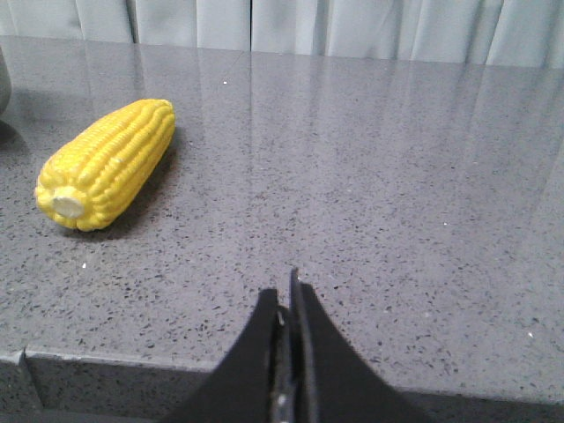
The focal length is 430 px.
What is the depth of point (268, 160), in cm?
36.1
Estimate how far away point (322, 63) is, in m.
0.68
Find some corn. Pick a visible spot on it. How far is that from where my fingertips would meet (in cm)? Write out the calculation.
Where the fingertips would meet: at (290, 320), depth ≈ 11.7 cm
Corn: at (92, 178), depth ≈ 24.2 cm
Forward = object depth - fingertip depth = 24.2 - 11.7 = 12.5 cm
Right of the fingertips ≈ -10.6 cm
Down from the fingertips ≈ -4.5 cm
Total distance = √(forward² + right² + down²) = √(12.5² + (-10.6)² + (-4.5)²) = 17.0 cm
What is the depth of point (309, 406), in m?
0.07
